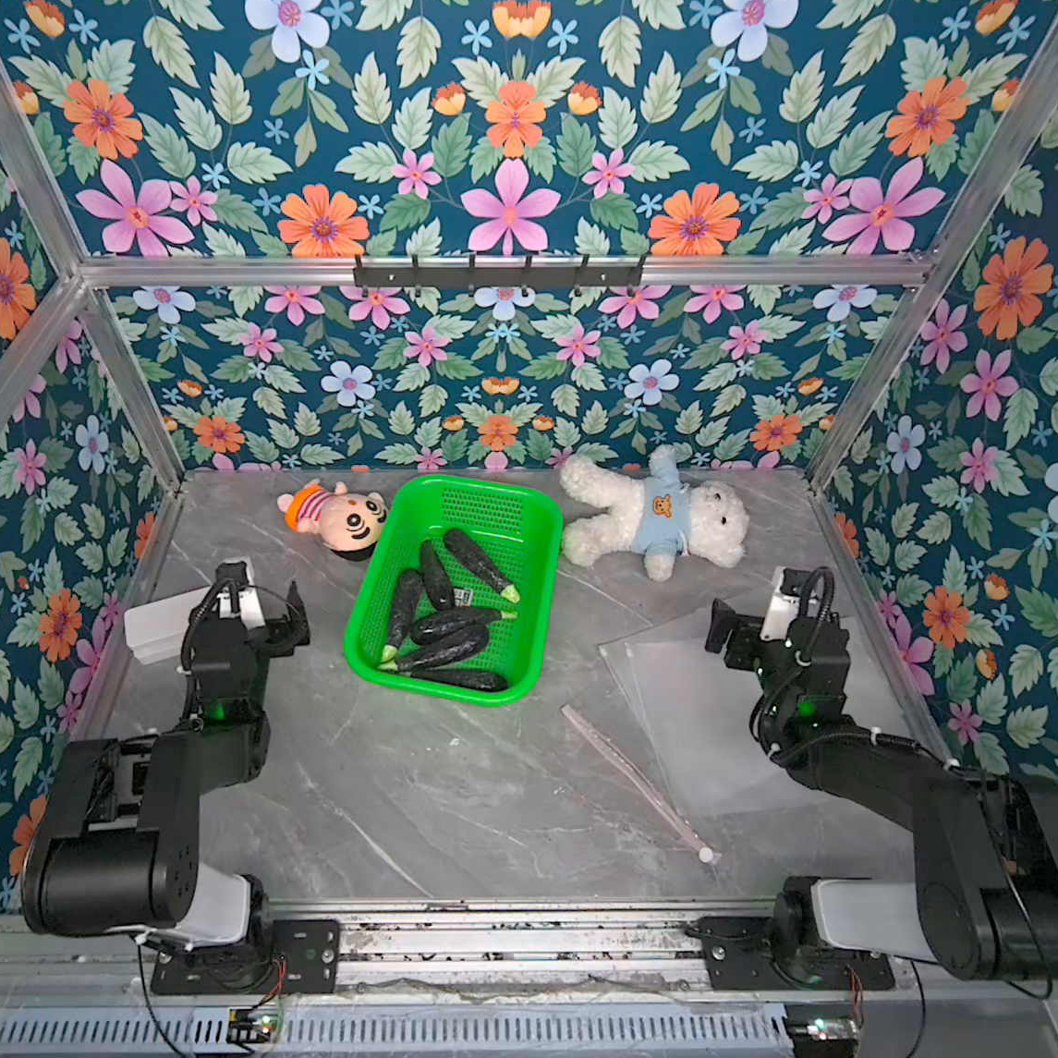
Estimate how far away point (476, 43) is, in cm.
74.9
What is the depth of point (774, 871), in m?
0.807
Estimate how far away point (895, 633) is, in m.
1.069
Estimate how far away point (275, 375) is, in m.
1.104
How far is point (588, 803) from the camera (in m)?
0.863
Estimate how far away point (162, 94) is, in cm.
78.7
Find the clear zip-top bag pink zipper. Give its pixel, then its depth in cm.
(656, 796), 86.1 cm
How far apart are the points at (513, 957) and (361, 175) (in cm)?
95.6
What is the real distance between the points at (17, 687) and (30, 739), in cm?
7.6
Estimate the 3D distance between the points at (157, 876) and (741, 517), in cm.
93.4
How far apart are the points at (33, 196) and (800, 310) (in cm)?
107.0
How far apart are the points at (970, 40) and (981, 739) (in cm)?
84.8
